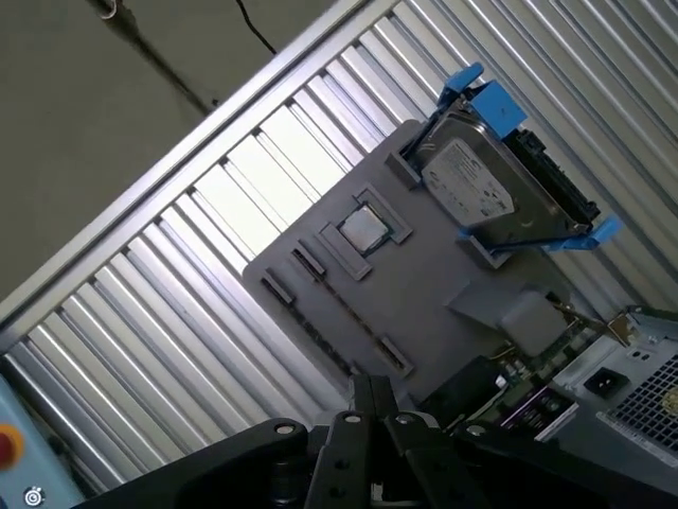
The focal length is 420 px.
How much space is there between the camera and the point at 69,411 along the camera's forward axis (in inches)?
14.56

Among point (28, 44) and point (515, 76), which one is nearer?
point (515, 76)

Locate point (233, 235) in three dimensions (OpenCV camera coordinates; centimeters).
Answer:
(-9.4, -2.0, 37.0)

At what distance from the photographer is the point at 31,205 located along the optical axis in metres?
1.104

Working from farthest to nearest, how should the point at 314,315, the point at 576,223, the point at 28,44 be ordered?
the point at 28,44 > the point at 314,315 > the point at 576,223

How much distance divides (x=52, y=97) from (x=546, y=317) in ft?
4.309

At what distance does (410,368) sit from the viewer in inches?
13.65

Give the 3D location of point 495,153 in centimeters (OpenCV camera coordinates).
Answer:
(8.5, -5.7, 22.7)

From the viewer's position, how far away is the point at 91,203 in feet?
3.611

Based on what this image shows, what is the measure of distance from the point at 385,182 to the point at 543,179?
6.31 inches

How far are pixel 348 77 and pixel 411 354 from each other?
0.820 ft

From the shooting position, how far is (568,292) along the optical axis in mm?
373

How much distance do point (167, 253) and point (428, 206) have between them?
0.233 metres

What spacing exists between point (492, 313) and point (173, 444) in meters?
0.298

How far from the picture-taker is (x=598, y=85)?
0.372 metres

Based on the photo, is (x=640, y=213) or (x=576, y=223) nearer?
(x=576, y=223)

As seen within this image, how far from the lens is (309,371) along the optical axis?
371mm

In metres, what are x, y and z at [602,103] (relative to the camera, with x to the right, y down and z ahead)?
(0.236, -0.140, 0.372)

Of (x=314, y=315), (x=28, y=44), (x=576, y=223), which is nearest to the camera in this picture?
(x=576, y=223)

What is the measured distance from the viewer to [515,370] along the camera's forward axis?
1.001ft

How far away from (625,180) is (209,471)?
421mm

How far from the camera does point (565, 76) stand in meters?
0.372

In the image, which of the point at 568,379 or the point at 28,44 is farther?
the point at 28,44
